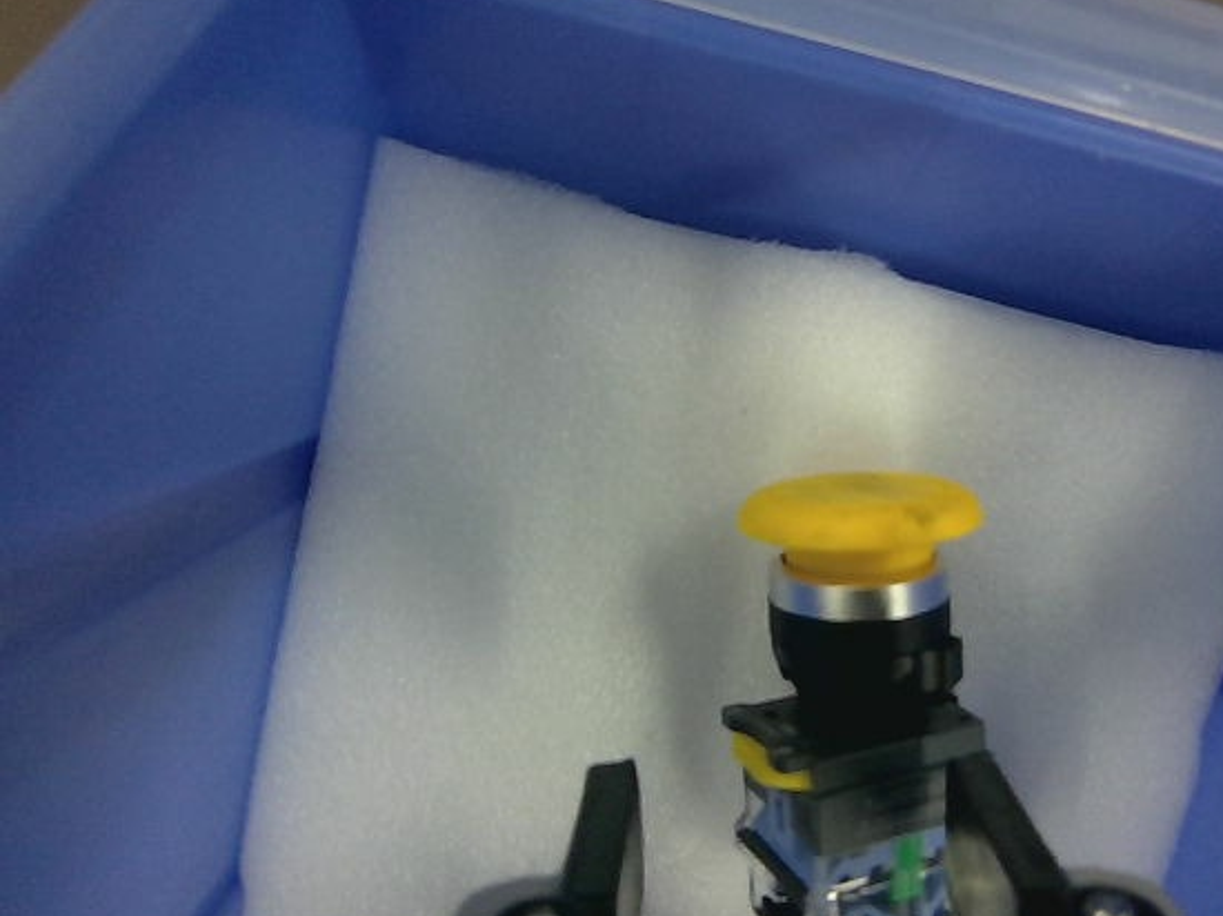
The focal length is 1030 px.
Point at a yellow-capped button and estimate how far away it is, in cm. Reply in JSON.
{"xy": [841, 525], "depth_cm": 16.2}
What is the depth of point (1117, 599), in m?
0.197
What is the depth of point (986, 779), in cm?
14.8
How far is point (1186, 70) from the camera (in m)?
0.157
